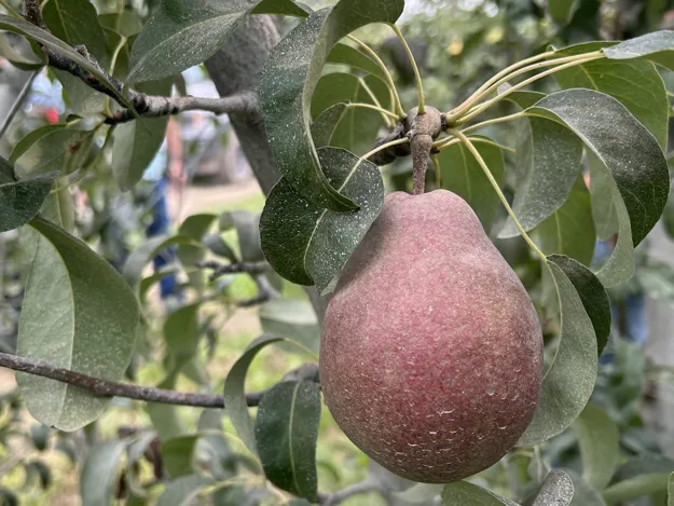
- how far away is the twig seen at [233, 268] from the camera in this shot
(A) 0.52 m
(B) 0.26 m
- A
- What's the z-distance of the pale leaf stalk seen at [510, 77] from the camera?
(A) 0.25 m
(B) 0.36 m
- B
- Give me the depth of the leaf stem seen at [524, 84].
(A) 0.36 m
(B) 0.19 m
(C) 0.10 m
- A
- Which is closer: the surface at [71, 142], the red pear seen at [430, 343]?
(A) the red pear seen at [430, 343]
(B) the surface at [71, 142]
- A
